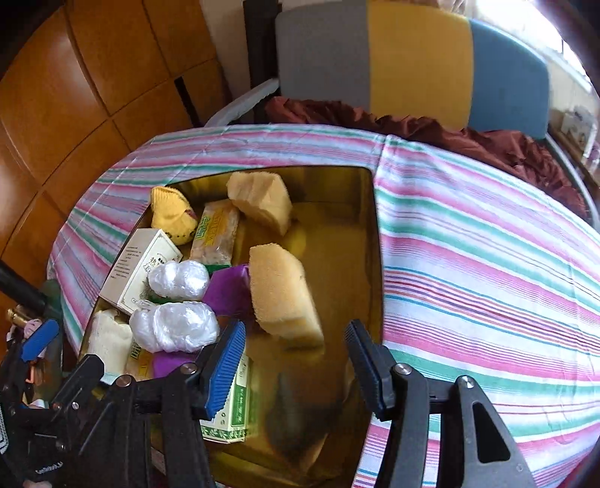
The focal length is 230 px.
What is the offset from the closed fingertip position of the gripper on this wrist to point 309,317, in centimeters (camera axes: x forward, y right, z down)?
(1.6, 0.8, -0.1)

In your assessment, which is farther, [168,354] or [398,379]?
[168,354]

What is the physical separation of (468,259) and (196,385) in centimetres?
25.6

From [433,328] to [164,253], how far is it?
280mm

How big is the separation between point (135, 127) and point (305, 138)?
2.795 feet

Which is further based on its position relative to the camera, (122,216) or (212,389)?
(122,216)

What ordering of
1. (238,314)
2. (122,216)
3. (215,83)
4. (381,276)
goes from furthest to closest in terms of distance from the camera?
(215,83) > (122,216) > (238,314) > (381,276)

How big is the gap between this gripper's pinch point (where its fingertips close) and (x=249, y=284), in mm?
73

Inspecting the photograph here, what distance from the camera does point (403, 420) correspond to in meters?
0.050

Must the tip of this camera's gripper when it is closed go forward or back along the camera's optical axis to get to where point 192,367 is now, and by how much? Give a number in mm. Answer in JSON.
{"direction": "back", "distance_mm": 54}

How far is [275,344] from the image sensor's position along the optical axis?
0.187 metres

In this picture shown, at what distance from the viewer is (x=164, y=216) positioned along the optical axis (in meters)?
0.239

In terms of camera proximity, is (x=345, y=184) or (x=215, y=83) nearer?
(x=345, y=184)

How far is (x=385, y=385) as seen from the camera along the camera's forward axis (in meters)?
0.068

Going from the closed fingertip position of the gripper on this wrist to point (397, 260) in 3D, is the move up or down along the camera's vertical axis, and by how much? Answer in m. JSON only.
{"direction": "up", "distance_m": 0.038}

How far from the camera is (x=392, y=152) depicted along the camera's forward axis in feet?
1.003

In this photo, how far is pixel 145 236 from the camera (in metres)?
0.218

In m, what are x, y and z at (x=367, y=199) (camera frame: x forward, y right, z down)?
(0.221, 0.074, -0.064)

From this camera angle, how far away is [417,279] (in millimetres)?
192

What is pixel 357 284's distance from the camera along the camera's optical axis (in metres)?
0.202

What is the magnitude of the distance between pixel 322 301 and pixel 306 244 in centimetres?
6.6

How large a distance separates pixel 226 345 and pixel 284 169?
0.195 meters

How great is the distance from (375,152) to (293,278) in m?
0.262

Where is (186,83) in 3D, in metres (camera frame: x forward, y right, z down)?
(0.796, -0.544, -0.888)

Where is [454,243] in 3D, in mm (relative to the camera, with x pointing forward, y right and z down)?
(205, 171, -19)

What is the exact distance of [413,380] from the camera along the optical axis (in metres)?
0.066

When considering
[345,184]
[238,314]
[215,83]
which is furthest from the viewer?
[215,83]
